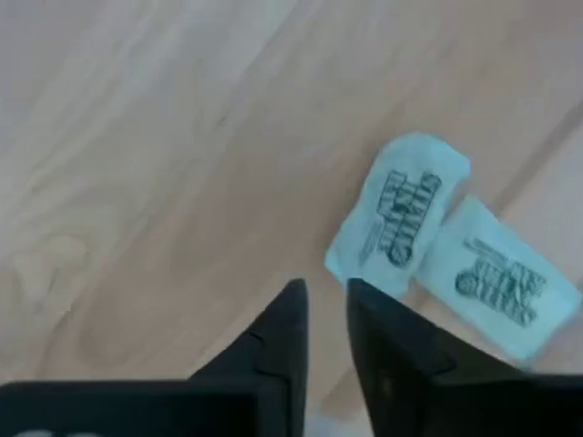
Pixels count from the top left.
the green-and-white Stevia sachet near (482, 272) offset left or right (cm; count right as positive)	5.8
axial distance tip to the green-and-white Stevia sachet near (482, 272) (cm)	2.6
